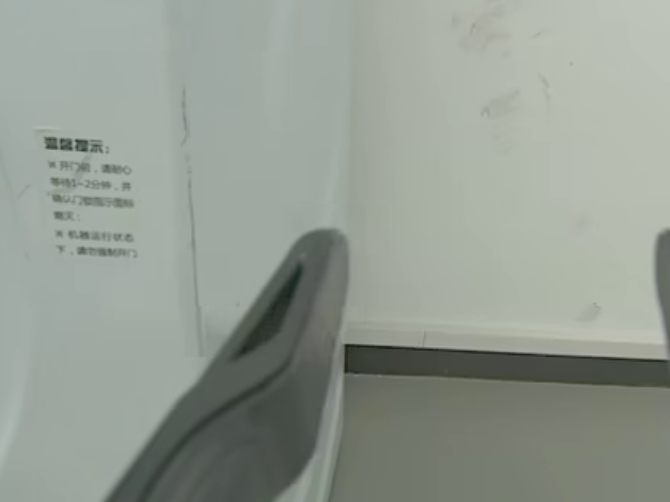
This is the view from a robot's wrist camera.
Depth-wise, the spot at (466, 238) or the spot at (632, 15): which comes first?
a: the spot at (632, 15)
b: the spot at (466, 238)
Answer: a
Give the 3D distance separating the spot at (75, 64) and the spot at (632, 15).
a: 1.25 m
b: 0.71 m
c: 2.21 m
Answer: b
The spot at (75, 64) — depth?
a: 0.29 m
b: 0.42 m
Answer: a
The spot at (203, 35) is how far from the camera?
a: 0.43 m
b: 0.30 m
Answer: b
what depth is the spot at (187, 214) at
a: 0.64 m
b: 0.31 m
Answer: b
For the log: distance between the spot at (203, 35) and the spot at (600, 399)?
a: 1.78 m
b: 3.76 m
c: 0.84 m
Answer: c
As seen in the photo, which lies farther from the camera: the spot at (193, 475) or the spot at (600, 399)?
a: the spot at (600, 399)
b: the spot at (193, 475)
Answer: a
